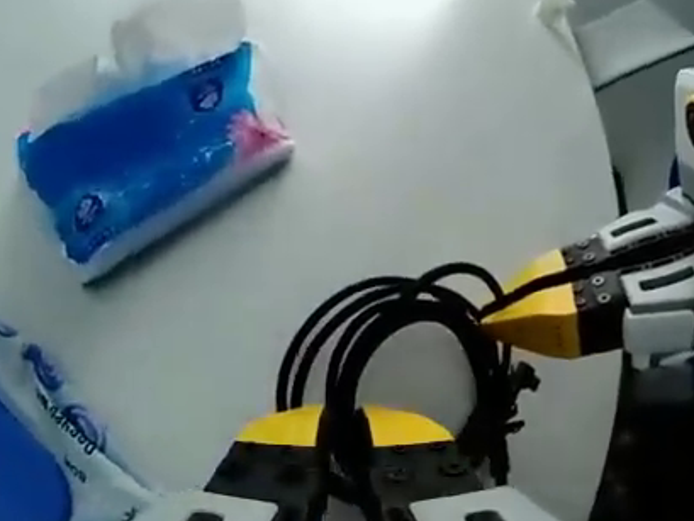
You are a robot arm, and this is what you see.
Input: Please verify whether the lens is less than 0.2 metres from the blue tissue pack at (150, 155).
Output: yep
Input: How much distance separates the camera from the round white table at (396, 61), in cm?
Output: 27.1 centimetres from the camera.
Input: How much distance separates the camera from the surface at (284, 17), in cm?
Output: Depth: 26.3 centimetres.
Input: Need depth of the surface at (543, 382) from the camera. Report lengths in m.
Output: Around 0.198 metres.
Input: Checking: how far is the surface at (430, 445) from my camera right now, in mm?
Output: Around 81 millimetres.
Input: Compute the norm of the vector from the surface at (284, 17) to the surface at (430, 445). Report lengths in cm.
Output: Approximately 32.7 centimetres.
